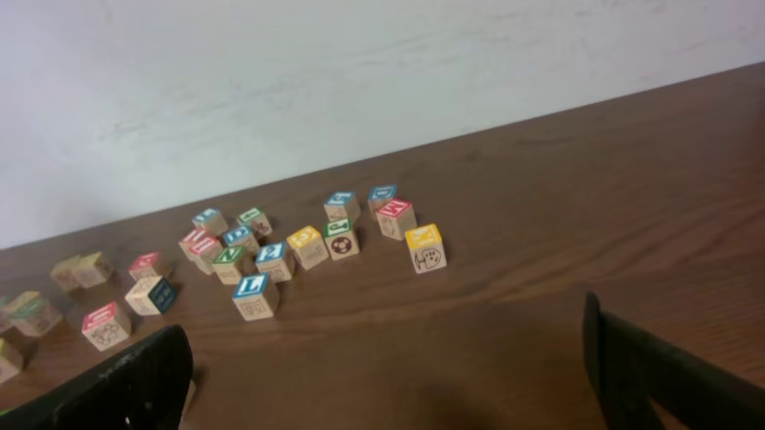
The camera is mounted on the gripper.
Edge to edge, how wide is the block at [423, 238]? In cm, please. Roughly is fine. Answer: Approximately 3 centimetres.
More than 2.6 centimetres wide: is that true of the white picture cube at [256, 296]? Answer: Yep.
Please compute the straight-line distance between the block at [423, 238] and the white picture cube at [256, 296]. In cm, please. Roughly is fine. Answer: Approximately 16 centimetres.
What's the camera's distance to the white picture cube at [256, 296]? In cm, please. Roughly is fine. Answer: Approximately 35 centimetres.
